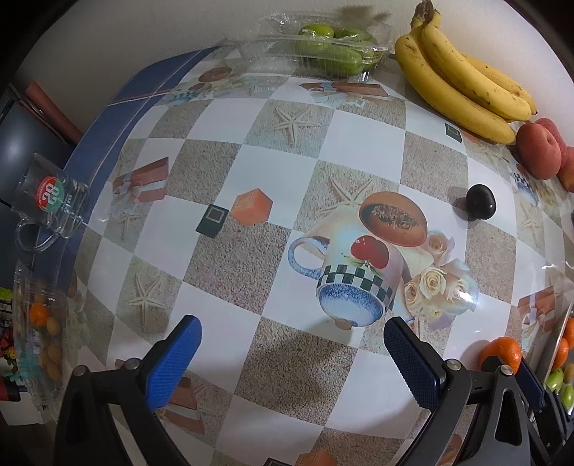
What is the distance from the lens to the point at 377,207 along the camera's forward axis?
0.485 ft

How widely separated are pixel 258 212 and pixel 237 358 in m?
0.105

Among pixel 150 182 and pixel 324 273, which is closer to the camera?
pixel 324 273

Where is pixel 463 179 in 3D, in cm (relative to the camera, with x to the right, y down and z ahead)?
(15.3, -6.5, 14.2)

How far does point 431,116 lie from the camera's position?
0.531 feet

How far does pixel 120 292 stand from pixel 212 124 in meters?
0.185

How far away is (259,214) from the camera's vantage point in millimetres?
157

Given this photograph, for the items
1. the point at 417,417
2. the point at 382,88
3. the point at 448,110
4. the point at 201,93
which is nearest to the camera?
the point at 417,417

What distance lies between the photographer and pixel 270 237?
0.152 meters

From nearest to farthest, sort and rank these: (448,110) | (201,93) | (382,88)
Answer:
1. (448,110)
2. (382,88)
3. (201,93)

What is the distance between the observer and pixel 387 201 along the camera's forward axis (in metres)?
0.148

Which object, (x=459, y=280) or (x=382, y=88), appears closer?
(x=459, y=280)

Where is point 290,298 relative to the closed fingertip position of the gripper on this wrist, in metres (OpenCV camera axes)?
(0.000, -0.005, 0.011)

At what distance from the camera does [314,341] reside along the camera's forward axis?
133 mm

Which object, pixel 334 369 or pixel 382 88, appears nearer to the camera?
pixel 334 369

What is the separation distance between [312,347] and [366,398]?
0.055m

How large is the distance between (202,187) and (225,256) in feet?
0.217

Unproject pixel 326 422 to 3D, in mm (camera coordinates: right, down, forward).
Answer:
(25, 116, 117)

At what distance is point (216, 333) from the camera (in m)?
0.141

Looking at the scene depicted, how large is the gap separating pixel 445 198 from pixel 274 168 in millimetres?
141

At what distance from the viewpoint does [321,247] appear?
0.146 metres

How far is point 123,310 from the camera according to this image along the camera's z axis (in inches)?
6.03

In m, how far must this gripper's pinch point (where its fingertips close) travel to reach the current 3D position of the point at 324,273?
0.033

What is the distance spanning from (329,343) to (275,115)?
19.6cm

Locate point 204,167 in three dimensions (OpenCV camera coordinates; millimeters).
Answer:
(-76, -75, 173)

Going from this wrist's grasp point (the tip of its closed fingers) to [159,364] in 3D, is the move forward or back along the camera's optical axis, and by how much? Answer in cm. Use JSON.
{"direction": "back", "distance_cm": 6.5}

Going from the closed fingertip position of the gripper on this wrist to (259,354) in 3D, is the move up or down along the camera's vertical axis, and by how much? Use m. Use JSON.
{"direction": "down", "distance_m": 0.033}
